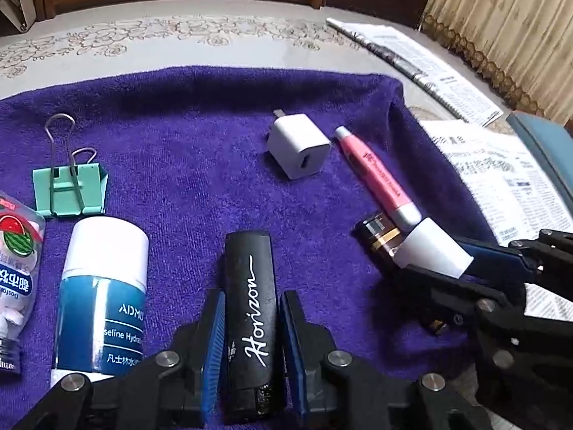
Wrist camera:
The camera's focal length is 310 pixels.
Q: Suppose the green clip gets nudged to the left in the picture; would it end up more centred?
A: no
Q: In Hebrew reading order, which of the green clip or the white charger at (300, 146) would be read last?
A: the green clip
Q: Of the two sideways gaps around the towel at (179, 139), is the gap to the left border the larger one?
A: no
